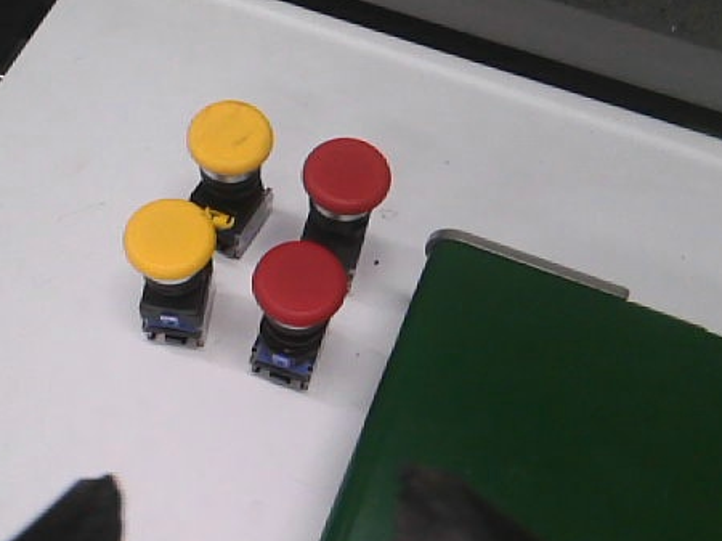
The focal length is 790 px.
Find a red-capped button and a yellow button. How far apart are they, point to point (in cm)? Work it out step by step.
Red-capped button: pixel (300, 281), depth ≈ 31.8 cm
Yellow button: pixel (230, 138), depth ≈ 34.6 cm
Difference across the image ≈ 7.1 cm
Depth difference = 34.6 - 31.8 = 2.8 cm
Distance = √(difference across the image² + depth difference²) = √(7.1² + 2.8²) = 7.6 cm
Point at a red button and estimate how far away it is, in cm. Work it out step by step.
Position in the image: (347, 177)
Edge pixels: (304, 176), (390, 176)
Span in pixels = 390 - 304 = 86 px
Real span ≈ 3.7 cm
Distance from the camera = focal length × real span / span in pixels = 790 × 3.7 / 86 = 34.0 cm
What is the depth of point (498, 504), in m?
0.290
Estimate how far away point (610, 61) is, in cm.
44.6
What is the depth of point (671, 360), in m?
0.315
